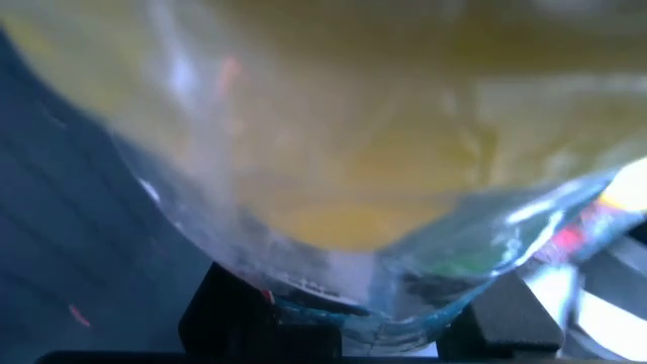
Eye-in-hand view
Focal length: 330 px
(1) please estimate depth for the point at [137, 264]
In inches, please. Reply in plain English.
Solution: From the viewpoint of this photo, the point at [137, 264] is 10.9 inches away.
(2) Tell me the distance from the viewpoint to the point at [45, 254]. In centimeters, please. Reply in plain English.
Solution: Seen from the camera, the point at [45, 254] lies at a depth of 21.3 centimeters.
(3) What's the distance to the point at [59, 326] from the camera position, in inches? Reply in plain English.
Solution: The point at [59, 326] is at a depth of 9.5 inches.
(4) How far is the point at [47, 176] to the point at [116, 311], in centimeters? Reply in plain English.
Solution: Measured point to point, the point at [47, 176] and the point at [116, 311] are 13.9 centimeters apart.
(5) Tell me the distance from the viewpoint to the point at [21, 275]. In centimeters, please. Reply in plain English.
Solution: From the viewpoint of this photo, the point at [21, 275] is 20.6 centimeters away.
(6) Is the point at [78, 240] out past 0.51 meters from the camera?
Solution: No.
